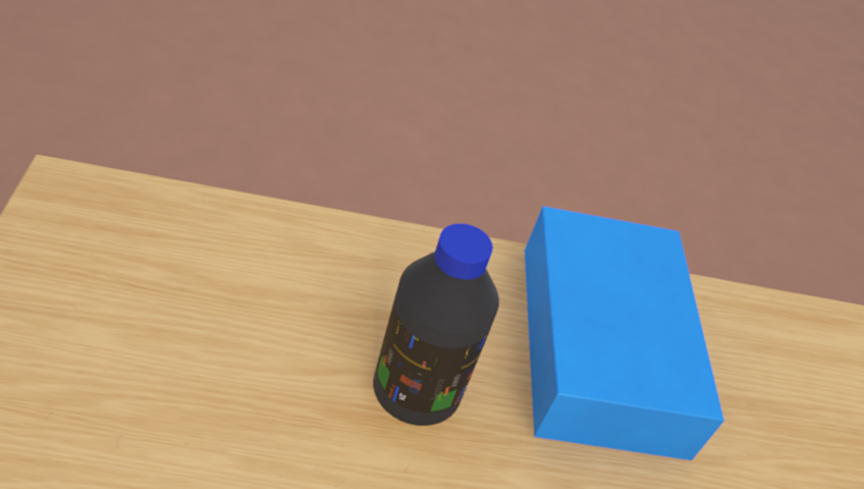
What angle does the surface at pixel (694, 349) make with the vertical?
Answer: 90°
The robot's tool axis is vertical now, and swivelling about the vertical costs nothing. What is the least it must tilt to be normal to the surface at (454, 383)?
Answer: 90°
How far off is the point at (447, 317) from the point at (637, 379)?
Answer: 145 millimetres
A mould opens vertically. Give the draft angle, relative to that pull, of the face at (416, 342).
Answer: 0°
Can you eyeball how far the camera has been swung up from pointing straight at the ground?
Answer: 46°
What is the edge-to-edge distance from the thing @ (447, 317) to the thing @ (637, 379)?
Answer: 48 millimetres
